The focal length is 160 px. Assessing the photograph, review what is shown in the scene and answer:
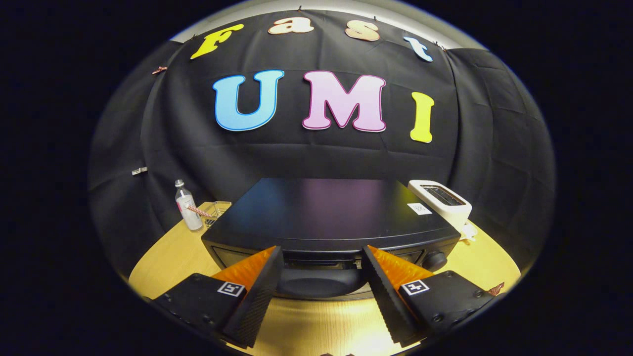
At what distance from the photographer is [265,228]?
6.82 inches

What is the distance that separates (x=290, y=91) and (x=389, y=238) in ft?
2.155

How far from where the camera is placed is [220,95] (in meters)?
0.484

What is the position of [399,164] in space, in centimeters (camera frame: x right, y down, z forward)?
(37.3, -10.8, 69.9)

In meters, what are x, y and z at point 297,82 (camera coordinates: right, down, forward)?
(-0.094, -0.474, 0.529)

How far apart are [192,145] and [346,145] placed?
0.683 metres

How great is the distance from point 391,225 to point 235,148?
0.641 m

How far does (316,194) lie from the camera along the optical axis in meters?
0.265

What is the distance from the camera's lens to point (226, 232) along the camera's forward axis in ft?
0.523

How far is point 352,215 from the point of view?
8.02 inches

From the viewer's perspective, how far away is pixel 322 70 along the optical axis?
517 mm

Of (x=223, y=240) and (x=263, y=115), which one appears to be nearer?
(x=223, y=240)

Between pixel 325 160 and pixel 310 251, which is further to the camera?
pixel 325 160

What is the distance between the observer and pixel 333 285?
11.6 cm

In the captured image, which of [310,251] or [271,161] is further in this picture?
[271,161]

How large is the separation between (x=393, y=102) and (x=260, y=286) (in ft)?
2.669

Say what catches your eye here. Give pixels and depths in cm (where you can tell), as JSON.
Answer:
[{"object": "rounded door handle", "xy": [316, 286], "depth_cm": 11.6}, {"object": "black toaster oven", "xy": [326, 217], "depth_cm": 19.8}, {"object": "clear bottle", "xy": [185, 201]}, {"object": "bench", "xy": [474, 267]}, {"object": "white toaster", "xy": [442, 200], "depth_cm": 31.3}]

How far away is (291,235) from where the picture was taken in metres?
0.164
